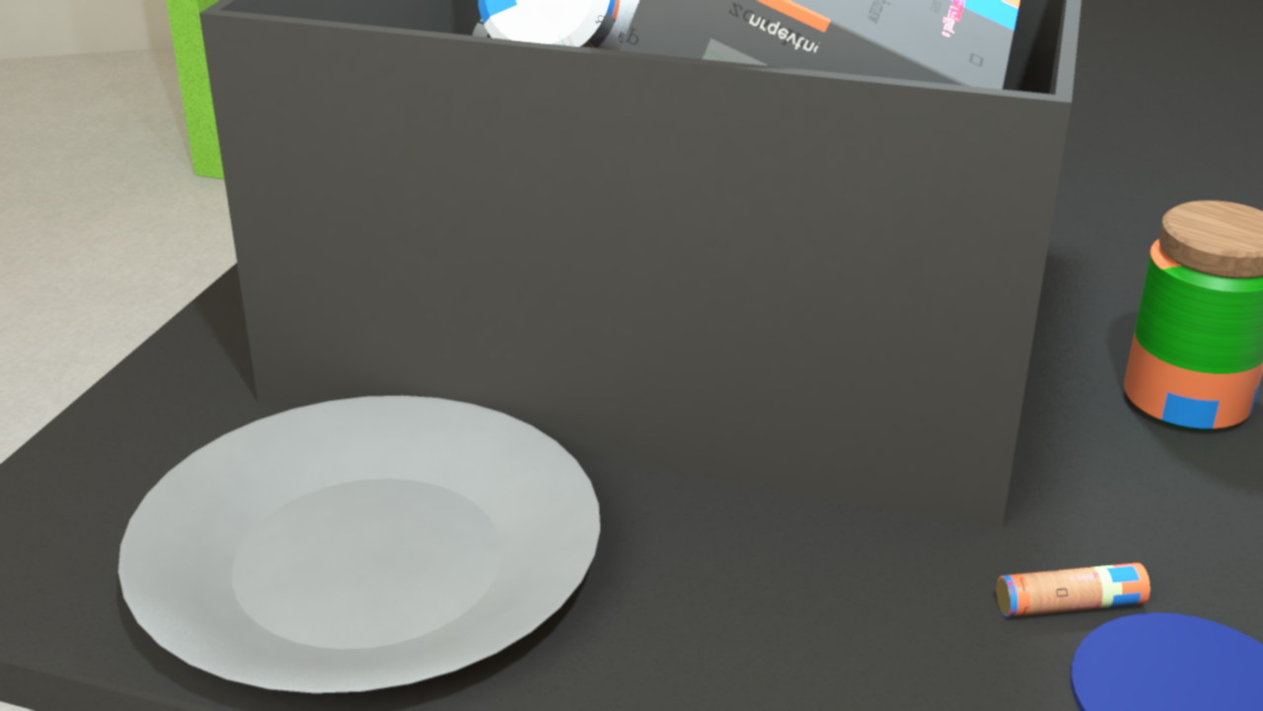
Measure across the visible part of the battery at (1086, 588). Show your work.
Physical size: about 6.8 cm
Opposite edges: (998, 597), (1149, 582)
Size in pixels = sqrt((1149 - 998)^2 + (597 - 582)^2) = 152 px
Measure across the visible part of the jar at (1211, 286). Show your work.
Physical size: about 12.1 cm
Opposite edges: (1183, 429), (1228, 202)
Size in pixels = sqrt((1228 - 1183)^2 + (429 - 202)^2) = 231 px
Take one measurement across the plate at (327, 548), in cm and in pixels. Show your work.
Physical size: about 21.6 cm
Opposite edges: (121, 582), (598, 505)
Size in pixels = sqrt((598 - 121)^2 + (582 - 505)^2) = 483 px
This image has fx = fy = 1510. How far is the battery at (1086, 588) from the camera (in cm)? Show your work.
Depth = focal length * physical size / size in pixels = 1510 * 6.8 / 152 = 67.6 cm
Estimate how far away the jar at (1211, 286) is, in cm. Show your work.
Depth = focal length * physical size / size in pixels = 1510 * 12.1 / 231 = 79.1 cm
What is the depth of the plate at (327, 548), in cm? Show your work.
Depth = focal length * physical size / size in pixels = 1510 * 21.6 / 483 = 67.5 cm
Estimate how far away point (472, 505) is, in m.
0.74
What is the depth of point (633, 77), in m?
0.67
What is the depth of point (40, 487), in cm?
76.3
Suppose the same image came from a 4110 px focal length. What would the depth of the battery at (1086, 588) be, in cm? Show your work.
Depth = focal length * physical size / size in pixels = 4110 * 6.8 / 152 = 183.9 cm
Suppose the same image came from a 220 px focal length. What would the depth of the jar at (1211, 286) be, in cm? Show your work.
Depth = focal length * physical size / size in pixels = 220 * 12.1 / 231 = 11.5 cm
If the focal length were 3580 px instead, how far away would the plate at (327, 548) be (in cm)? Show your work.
Depth = focal length * physical size / size in pixels = 3580 * 21.6 / 483 = 160.1 cm
